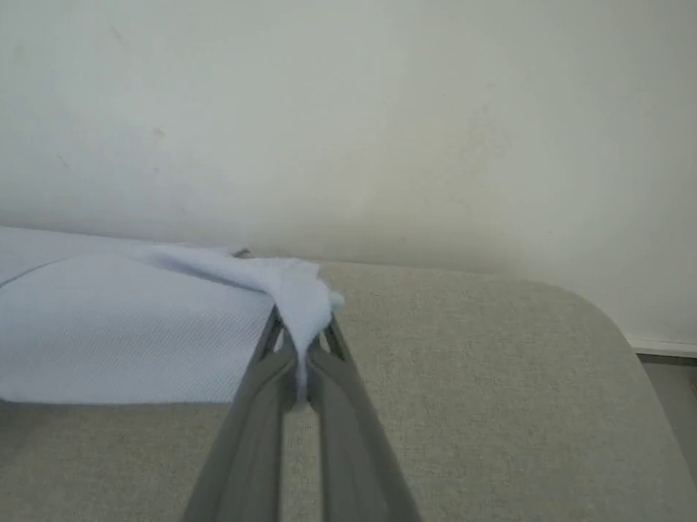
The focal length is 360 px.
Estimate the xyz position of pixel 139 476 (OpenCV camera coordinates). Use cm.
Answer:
(-12.2, 12.7, 19.4)

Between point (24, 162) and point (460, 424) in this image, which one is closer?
point (460, 424)

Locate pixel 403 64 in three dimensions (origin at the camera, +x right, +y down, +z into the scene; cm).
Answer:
(4.3, -15.5, 28.9)

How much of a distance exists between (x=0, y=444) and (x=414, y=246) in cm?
43.5

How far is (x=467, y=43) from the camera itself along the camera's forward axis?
27.6 centimetres

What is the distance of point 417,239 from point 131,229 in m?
0.380

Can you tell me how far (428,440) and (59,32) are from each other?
41.7 centimetres

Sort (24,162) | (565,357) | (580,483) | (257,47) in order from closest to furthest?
(580,483) → (257,47) → (565,357) → (24,162)

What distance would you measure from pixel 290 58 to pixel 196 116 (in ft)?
0.354

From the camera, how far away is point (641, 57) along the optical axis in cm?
28.6

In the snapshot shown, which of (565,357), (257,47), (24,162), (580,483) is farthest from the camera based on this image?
(24,162)

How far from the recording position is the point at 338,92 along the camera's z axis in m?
0.307

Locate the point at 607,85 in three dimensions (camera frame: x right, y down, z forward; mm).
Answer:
(205, -140, 304)

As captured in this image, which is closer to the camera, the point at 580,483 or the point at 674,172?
the point at 580,483

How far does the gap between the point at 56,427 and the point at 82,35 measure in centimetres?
29.8

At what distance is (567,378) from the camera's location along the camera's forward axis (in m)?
0.295

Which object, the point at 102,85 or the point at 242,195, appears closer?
the point at 102,85

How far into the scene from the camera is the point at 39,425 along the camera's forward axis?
199 millimetres

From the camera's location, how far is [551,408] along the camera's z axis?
275 mm

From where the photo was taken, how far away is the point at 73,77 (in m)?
0.287

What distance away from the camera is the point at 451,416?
10.03 inches

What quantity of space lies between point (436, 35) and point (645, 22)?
14.4 cm

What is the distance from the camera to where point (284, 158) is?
0.364 m
